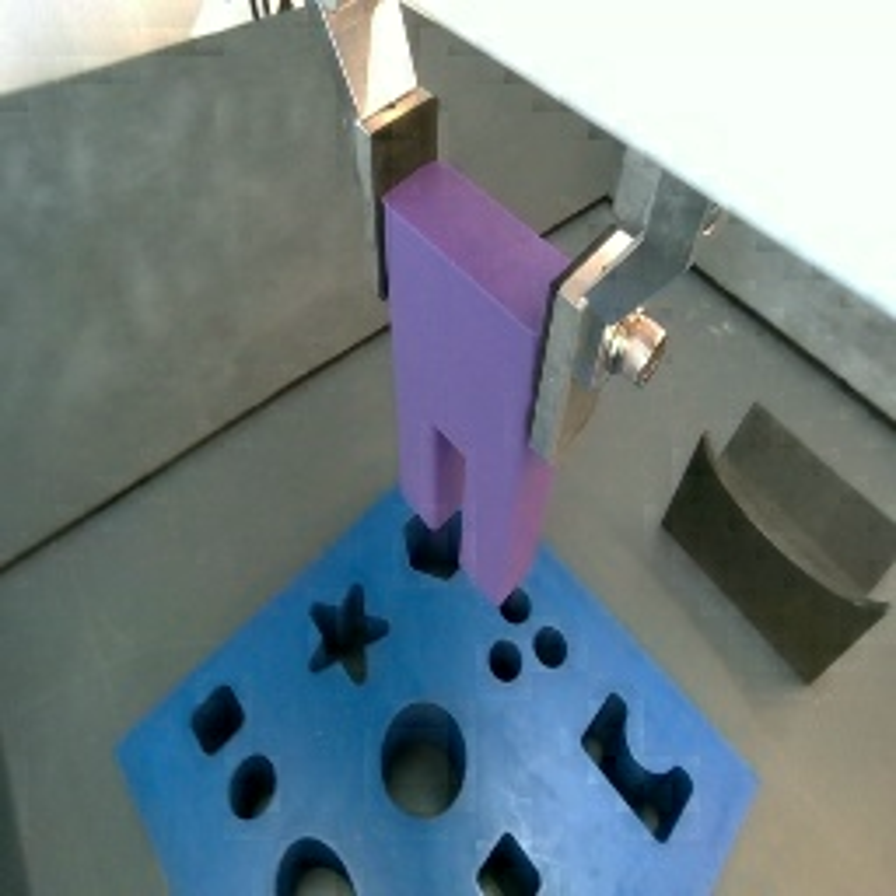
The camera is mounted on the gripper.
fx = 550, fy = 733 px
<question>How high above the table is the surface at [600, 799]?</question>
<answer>5.0 cm</answer>
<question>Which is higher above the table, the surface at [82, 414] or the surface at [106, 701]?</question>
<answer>the surface at [82, 414]</answer>
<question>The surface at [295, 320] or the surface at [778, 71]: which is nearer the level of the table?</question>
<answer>the surface at [295, 320]</answer>
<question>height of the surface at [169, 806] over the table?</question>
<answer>4.9 cm</answer>
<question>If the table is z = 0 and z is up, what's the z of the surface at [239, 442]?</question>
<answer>0.0 cm</answer>
